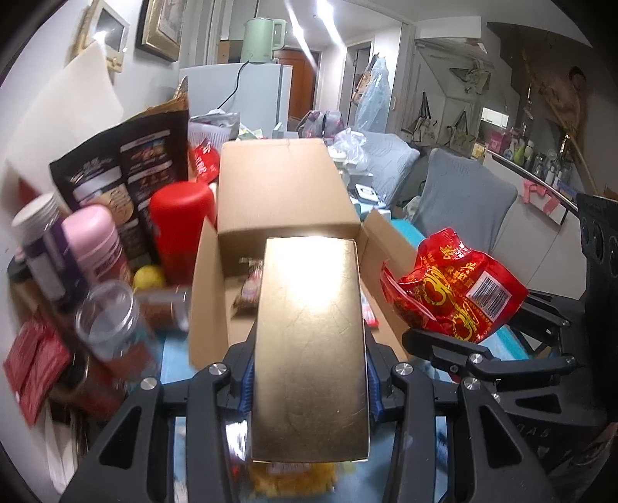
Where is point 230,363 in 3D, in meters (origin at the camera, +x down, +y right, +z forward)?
(0.040, -0.030, 0.083)

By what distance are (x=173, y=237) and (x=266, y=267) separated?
0.24 meters

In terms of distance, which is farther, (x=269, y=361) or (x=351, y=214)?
(x=351, y=214)

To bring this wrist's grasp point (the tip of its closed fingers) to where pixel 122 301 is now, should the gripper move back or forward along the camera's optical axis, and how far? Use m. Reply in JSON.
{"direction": "forward", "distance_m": 0.056}

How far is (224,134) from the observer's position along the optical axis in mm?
522

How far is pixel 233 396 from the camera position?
0.228 ft

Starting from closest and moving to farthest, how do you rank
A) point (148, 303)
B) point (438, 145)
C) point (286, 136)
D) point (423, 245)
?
point (423, 245), point (148, 303), point (286, 136), point (438, 145)

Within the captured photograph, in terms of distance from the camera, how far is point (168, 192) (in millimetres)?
281

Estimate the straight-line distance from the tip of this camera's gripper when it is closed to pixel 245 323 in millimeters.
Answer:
205

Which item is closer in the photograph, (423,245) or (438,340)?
(438,340)

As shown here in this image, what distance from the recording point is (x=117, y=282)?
202 millimetres

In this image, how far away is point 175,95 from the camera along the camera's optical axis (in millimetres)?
422

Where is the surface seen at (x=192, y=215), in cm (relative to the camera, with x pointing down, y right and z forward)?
(-6.0, -15.0, 28.0)

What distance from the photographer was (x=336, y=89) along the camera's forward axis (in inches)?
104.62

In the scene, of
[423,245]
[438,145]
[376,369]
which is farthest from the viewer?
[438,145]

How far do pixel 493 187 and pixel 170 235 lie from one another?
113.7 cm

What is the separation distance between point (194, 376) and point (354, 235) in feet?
1.18

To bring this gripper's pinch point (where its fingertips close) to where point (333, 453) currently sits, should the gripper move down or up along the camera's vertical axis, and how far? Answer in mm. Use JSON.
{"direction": "down", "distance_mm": 36}

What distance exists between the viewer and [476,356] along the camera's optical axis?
0.09m

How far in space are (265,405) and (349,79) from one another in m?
3.44

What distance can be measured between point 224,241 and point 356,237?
0.22 m

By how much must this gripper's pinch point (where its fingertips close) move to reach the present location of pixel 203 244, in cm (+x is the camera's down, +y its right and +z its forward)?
(-5.4, -12.1, 12.6)

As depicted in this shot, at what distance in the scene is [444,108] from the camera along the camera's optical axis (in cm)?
168.8

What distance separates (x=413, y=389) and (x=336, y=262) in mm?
64

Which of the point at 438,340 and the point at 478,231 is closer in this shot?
the point at 438,340

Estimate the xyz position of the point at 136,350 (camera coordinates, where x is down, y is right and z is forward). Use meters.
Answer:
(0.092, -0.179, 0.187)

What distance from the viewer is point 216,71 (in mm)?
706
